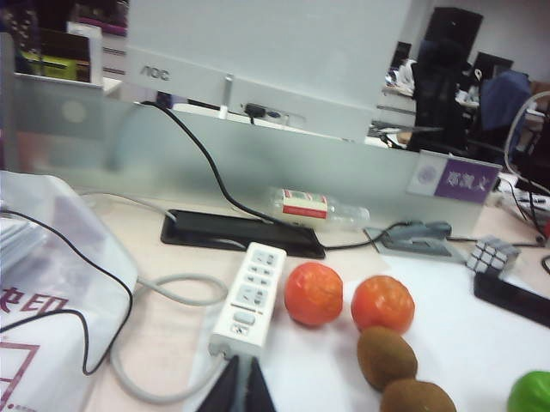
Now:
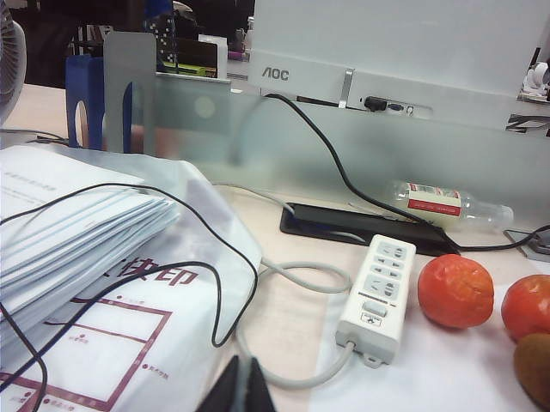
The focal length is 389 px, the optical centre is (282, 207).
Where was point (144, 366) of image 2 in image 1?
[10, 406]
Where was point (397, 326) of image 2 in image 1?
[262, 333]
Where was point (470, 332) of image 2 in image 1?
[326, 327]
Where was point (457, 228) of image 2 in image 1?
[325, 228]
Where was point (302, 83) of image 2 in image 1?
[183, 84]
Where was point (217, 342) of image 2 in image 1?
[89, 370]
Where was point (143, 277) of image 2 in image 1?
[7, 309]
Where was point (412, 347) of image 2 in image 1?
[277, 347]
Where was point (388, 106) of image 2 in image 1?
[266, 113]
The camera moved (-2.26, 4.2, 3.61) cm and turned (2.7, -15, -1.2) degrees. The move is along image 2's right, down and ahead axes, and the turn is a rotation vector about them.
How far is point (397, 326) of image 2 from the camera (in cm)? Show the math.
Match in image 1: (262, 333)
Lens distortion: small
Without the rotation = (262, 333) rotated by (-2.7, 15, 1.2) degrees = (363, 357)
Shift in x = 363 - 397 = -34 px
Pixels from centre = 363 - 282 = 81 px
Depth = (focal length * move right - pixels from centre * move ahead) / shift = (389 * (-2.26) - 81 * 3.61) / (-34) = (-879.14 - 292.41) / (-34) = -1171.55 / (-34) = 34.5 cm
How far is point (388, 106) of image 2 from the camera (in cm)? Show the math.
Match in image 1: (266, 113)
Lens distortion: small
Without the rotation = (266, 113) rotated by (-2.7, 15, 1.2) degrees = (371, 131)
Shift in y = 131 - 106 = 25 px
Pixels from centre = 131 - 207 = -76 px
Depth = (focal length * move down - pixels from centre * move ahead) / shift = (389 * 4.2 - (-76) * 3.61) / 25 = (1633.8 - (-274.36)) / 25 = 1908.16 / 25 = 76.3 cm
